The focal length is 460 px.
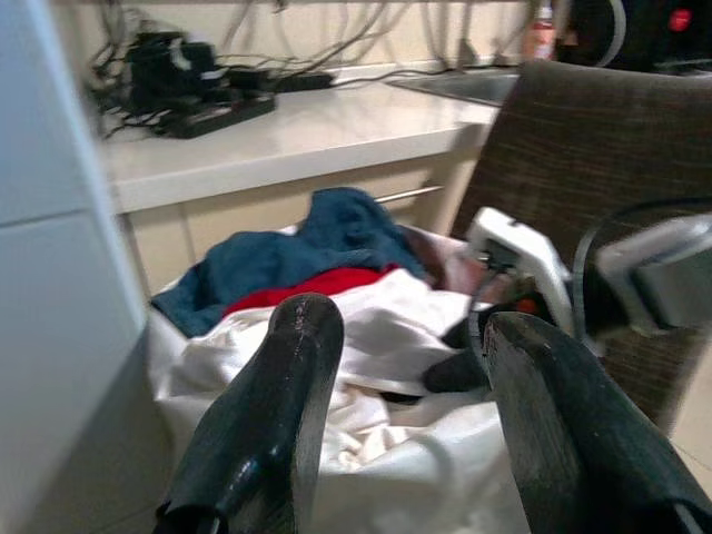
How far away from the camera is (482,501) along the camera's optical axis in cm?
27.5

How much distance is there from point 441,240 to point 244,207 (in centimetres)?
26.3

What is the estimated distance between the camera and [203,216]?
22.74 inches

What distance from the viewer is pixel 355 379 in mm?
329

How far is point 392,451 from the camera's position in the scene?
25.3cm

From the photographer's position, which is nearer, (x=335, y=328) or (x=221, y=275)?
(x=335, y=328)

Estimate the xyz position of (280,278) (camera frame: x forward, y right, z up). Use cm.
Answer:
(43.1, -7.4, -0.9)

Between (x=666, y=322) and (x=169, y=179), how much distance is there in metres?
0.50

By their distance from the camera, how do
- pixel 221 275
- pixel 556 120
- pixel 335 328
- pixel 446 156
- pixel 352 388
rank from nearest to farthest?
pixel 335 328 → pixel 352 388 → pixel 221 275 → pixel 556 120 → pixel 446 156

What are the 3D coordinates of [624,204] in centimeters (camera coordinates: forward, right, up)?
(50.2, 29.8, 7.4)

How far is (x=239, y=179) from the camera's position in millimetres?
575

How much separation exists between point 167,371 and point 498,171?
511 millimetres

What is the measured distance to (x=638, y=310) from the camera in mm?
272

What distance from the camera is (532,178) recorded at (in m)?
0.59

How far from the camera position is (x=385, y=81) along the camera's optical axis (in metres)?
1.13

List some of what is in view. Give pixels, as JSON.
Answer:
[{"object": "cables", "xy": [190, 95]}]

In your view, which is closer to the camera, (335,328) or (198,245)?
(335,328)
